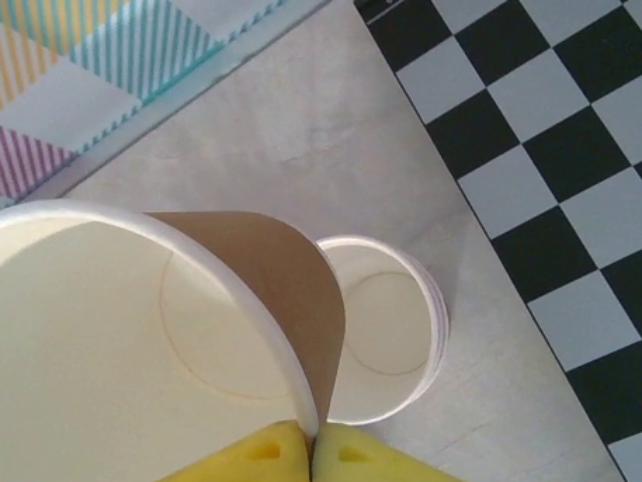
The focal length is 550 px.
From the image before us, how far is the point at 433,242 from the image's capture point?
0.367 metres

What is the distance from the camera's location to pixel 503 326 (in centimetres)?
34.4

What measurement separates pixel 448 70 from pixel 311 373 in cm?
28.3

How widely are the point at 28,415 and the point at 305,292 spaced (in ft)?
0.248

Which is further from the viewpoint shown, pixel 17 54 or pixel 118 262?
pixel 17 54

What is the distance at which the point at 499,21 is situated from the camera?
1.067 ft

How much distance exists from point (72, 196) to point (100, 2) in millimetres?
186

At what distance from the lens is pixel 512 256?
0.308 metres

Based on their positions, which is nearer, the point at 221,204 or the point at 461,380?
the point at 461,380

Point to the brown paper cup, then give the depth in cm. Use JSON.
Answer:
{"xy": [69, 371], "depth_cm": 14.1}

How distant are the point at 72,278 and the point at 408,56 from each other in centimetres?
26.7

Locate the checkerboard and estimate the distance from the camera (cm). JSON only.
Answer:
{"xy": [589, 118], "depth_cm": 30.1}

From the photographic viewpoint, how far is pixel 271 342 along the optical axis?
0.085 m

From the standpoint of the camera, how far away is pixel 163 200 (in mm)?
453

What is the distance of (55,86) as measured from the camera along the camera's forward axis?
1.405 ft

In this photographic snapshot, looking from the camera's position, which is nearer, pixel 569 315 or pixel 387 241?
pixel 569 315

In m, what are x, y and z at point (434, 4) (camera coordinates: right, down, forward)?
(0.070, -0.145, 0.341)

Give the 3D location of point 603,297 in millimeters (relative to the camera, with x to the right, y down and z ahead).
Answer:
(146, 29, 289)

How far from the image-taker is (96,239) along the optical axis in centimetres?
13.5
